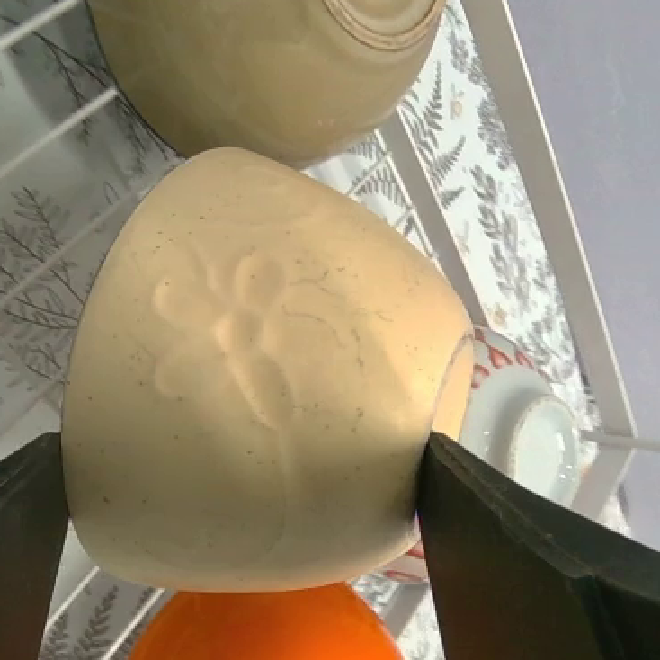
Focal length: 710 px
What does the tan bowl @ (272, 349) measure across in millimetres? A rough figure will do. 70 mm
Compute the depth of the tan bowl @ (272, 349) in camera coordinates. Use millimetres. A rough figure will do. 132 mm
